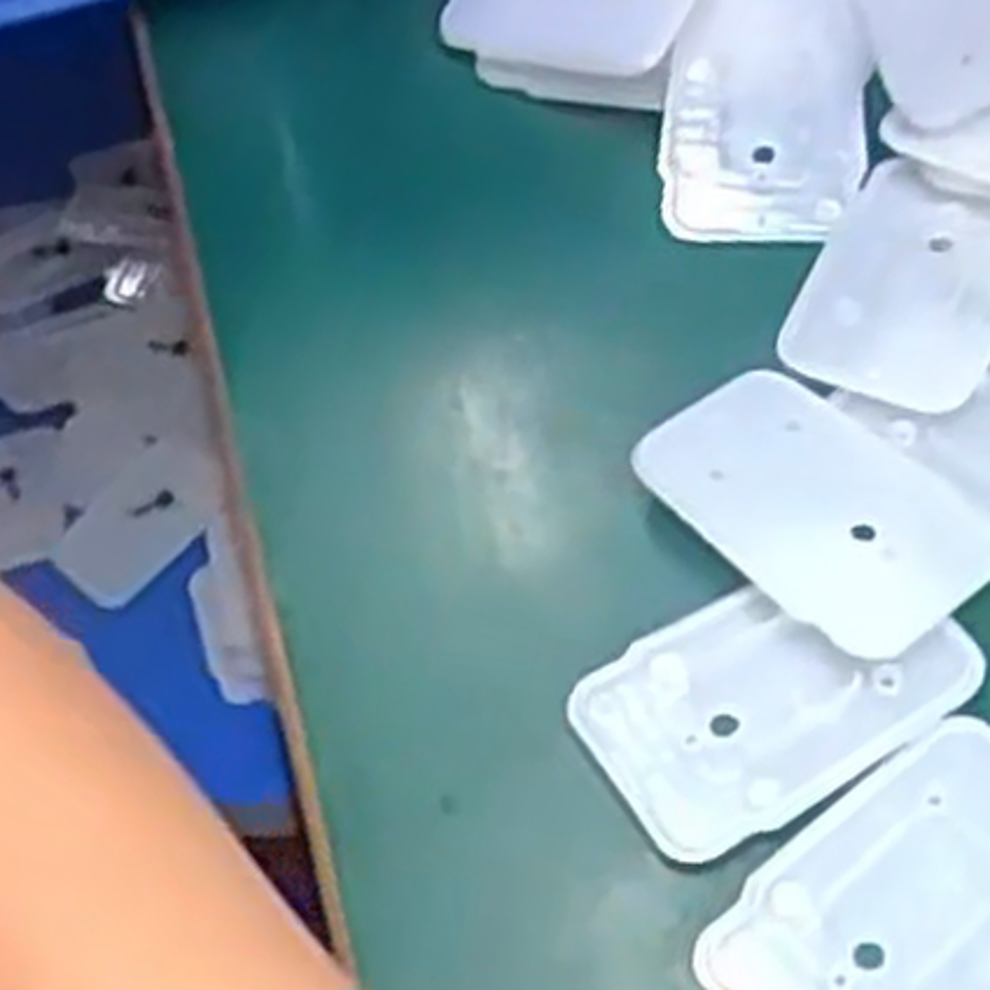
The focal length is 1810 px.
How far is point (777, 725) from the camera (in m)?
0.33
